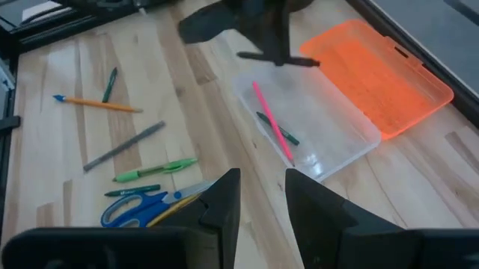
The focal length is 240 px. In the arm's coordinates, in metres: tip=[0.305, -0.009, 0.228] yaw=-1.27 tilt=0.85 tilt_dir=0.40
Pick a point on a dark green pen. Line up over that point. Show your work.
Dark green pen: pixel (290, 138)
Going straight down, the gripper lands at: (269, 234)
Gap right in the picture ≈ 0.040 m
Gap up in the picture ≈ 0.137 m
Picture right, in the arm's axes = (cos(yaw), sin(yaw)) = (cos(-1.27), sin(-1.27)) = (0.296, -0.955)
Picture up, in the arm's axes = (-sin(yaw), cos(yaw)) = (0.955, 0.296)
Move = gap right · picture right + gap up · picture up = 0.040 · (0.296, -0.955) + 0.137 · (0.955, 0.296) = (0.143, 0.002) m
Target = tip + move = (0.305, -0.009) + (0.143, 0.002) = (0.448, -0.007) m
Distance to move = √(0.143² + 0.002²) = 0.143 m
Already lined up (within 0.02 m)? 0.143 ≥ 0.02, so no
